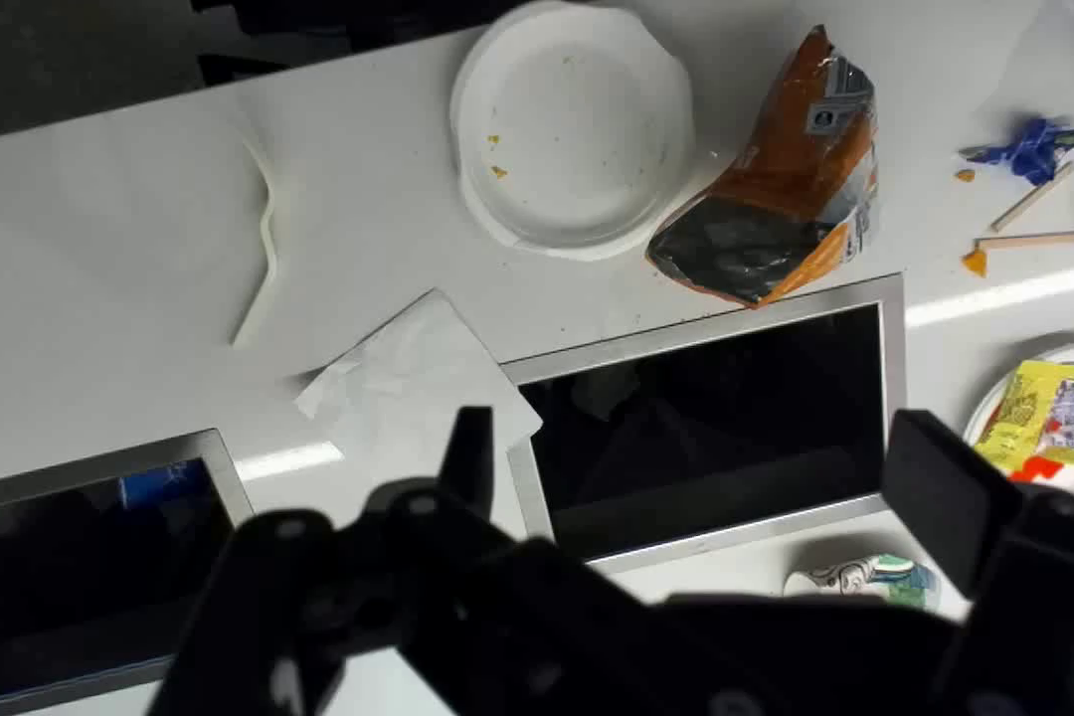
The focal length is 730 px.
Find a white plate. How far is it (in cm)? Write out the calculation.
Location: (584, 129)
Edges: (457, 172), (690, 85)
Span in the image = sqrt((690 - 457)^2 + (172 - 85)^2) = 249 px
Real span ≈ 14.6 cm
Distance from the camera = focal length * real span / span in the image = 730 * 14.6 / 249 = 42.8 cm
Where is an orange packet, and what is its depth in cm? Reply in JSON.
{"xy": [788, 175], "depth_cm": 35.3}
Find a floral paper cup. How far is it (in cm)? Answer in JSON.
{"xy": [889, 578], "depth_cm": 54.2}
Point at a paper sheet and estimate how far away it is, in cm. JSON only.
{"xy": [415, 379], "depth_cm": 48.6}
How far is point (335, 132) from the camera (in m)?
0.427
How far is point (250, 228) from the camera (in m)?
0.441
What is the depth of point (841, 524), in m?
0.563
